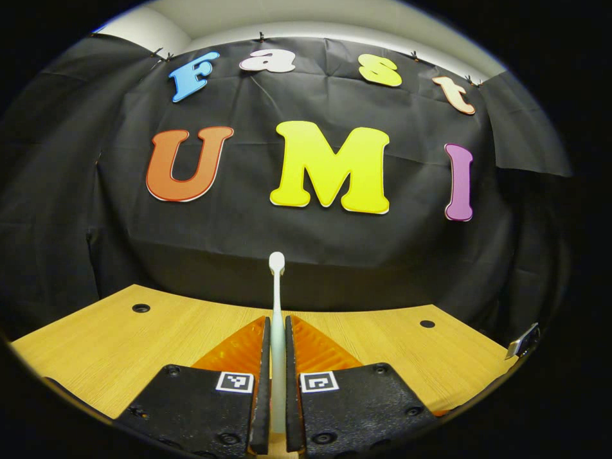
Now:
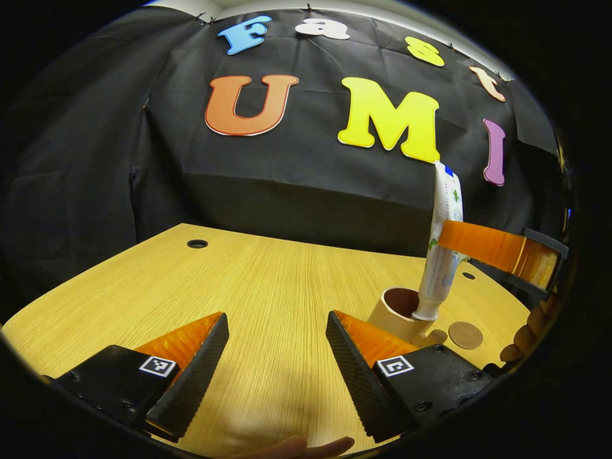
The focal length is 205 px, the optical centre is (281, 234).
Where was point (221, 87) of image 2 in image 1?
[161, 144]
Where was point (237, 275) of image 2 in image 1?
[163, 347]
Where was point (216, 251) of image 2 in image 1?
[156, 316]
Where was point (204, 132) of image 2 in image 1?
[146, 195]
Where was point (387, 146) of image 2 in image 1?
[324, 203]
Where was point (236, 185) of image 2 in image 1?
[175, 252]
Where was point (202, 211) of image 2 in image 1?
[151, 275]
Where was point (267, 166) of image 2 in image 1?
[200, 233]
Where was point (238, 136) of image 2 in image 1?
[175, 202]
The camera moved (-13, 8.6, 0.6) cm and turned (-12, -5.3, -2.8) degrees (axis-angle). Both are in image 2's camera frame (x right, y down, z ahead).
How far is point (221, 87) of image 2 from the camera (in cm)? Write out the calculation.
In image 1: (161, 144)
Lens distortion: too large to triangulate
Depth by eye ≈ 47.9 cm
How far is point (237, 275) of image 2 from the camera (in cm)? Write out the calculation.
In image 1: (163, 347)
Lens distortion: too large to triangulate
Depth by eye ≈ 34.8 cm
